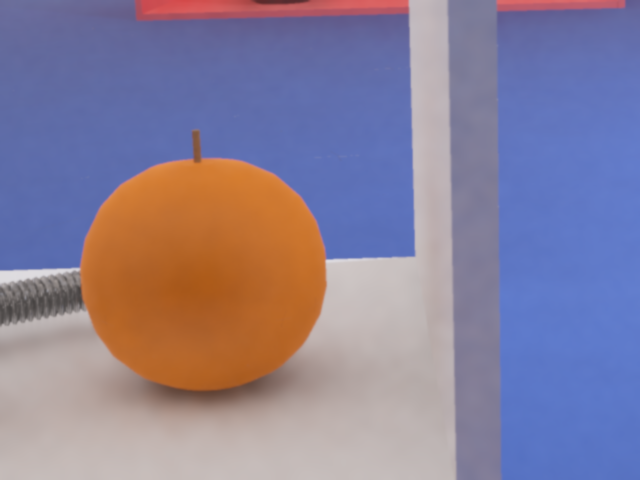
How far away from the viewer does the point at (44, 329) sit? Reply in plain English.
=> The distance between the lens and the point at (44, 329) is 0.531 metres.
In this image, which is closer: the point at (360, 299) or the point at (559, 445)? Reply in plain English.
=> Comparing how far the point at (360, 299) and the point at (559, 445) are from the camera, the nearer is the point at (559, 445).
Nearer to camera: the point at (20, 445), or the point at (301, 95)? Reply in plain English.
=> Of the two, the point at (20, 445) and the point at (301, 95), the one nearest the camera is the point at (20, 445).
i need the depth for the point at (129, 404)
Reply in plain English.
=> From where the picture was taken, the point at (129, 404) is about 0.453 metres away.
